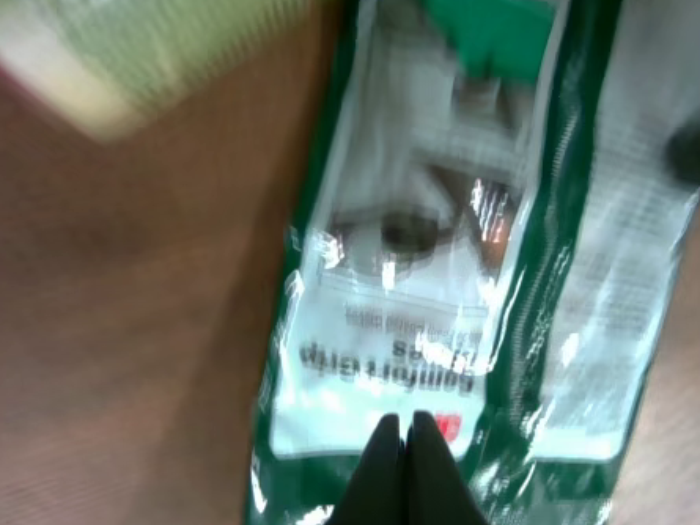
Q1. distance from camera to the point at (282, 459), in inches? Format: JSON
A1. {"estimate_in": 6.3}

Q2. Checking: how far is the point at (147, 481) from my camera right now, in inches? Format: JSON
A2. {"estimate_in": 6.3}

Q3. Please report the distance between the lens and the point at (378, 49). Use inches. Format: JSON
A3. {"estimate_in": 5.6}

